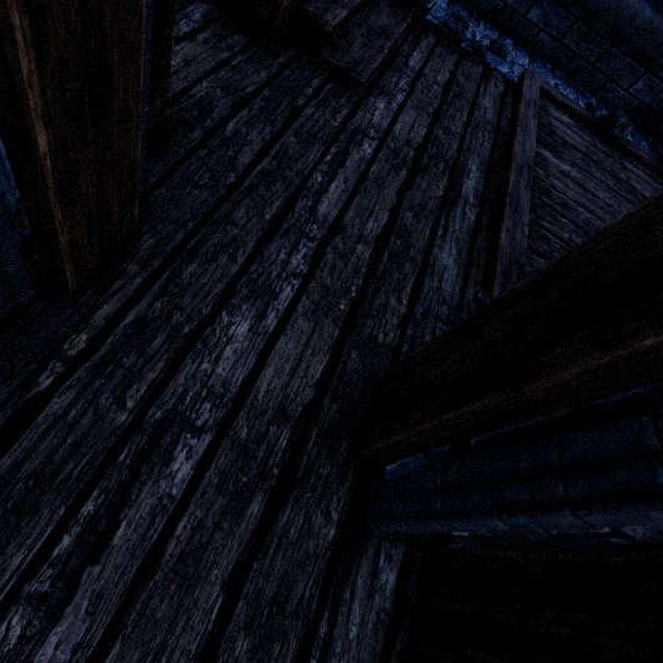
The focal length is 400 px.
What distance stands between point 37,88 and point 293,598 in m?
1.40

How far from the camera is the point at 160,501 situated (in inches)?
46.3

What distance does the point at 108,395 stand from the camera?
1230 mm

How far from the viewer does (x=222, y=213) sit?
67.3 inches

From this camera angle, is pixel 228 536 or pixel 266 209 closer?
pixel 228 536

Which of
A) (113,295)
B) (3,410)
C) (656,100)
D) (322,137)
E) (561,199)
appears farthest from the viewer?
(656,100)

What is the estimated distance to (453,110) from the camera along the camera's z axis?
3.05m

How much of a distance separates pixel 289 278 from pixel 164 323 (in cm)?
56

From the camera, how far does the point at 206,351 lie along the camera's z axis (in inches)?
56.0

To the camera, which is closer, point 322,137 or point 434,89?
point 322,137

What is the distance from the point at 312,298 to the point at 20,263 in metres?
1.02

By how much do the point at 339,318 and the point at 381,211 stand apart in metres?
0.77

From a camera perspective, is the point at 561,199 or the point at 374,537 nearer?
the point at 374,537

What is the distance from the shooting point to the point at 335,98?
246 cm

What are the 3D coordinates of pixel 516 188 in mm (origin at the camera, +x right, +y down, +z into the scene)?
(1196, -943, 2644)

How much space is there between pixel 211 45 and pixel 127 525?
2.43 meters

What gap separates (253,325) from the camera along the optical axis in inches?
60.9

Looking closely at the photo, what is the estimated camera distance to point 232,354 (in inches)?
57.5

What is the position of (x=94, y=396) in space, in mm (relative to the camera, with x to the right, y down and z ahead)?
(-730, 198, 1212)

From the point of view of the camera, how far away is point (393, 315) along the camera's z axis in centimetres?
187

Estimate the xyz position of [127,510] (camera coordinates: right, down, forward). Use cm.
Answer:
(-58, 50, 113)

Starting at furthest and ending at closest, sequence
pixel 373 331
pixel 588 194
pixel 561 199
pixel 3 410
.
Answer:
pixel 588 194 > pixel 561 199 > pixel 373 331 > pixel 3 410

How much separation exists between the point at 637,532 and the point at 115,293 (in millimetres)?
1589
